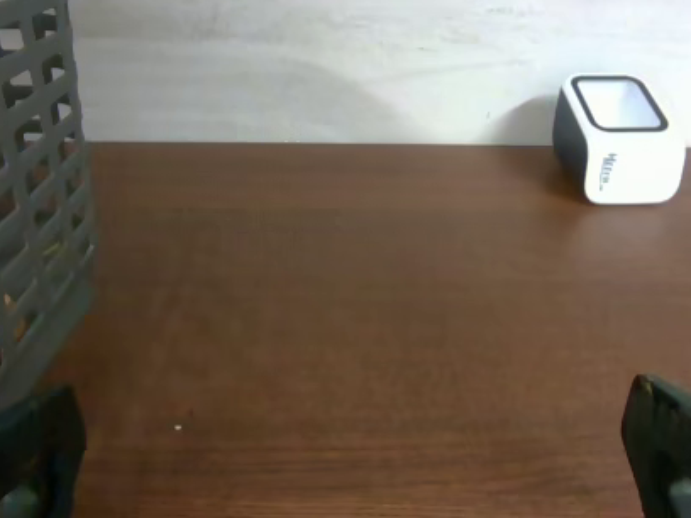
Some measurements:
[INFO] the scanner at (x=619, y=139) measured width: 12.4 centimetres.
